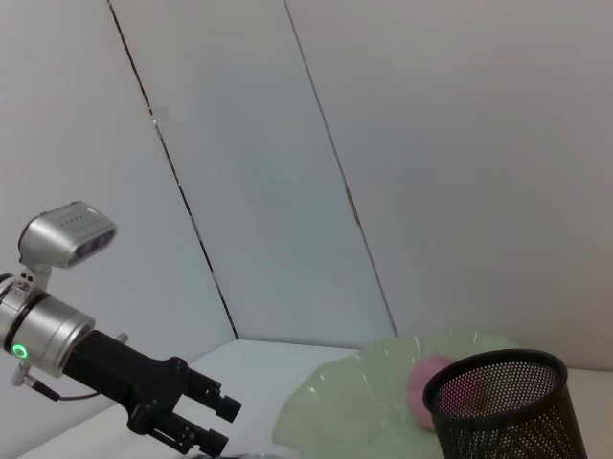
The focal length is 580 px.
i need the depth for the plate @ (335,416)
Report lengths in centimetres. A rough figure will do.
56
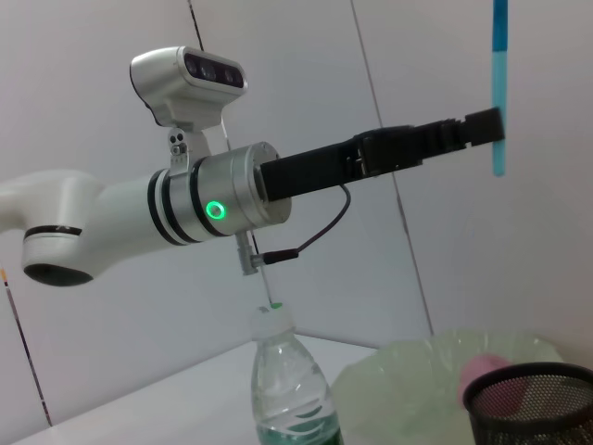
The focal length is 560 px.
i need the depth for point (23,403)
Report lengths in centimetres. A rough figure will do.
84
